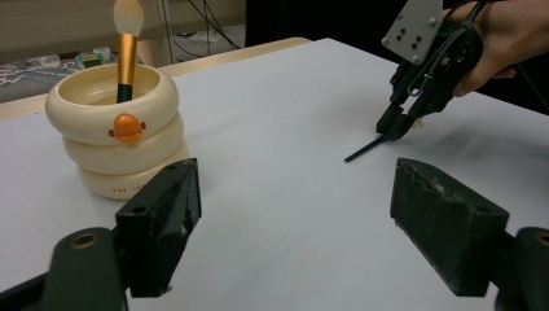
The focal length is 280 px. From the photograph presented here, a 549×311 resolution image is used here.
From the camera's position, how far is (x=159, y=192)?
0.075m

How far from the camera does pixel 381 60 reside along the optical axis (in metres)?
0.600

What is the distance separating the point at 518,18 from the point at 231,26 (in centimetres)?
182.3

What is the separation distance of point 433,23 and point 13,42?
1641 millimetres

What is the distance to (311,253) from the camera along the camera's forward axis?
0.235 m

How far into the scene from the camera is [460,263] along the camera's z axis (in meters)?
0.068

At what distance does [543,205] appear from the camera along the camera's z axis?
29.7 cm

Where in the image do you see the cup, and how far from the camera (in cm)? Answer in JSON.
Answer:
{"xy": [112, 138], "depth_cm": 21.2}

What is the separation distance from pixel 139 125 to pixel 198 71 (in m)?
0.305

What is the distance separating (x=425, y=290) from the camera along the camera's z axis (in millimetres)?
217

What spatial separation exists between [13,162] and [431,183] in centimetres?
38.1

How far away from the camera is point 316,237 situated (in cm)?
24.6

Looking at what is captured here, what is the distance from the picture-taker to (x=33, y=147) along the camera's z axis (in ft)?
1.024

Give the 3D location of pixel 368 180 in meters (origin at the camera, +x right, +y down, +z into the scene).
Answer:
(0.103, 0.027, 0.308)

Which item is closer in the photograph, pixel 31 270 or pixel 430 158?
pixel 31 270

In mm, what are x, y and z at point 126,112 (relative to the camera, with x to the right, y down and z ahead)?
(-110, -33, 208)

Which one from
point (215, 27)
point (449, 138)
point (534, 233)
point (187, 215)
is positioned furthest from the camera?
point (215, 27)

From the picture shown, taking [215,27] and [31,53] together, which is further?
[215,27]
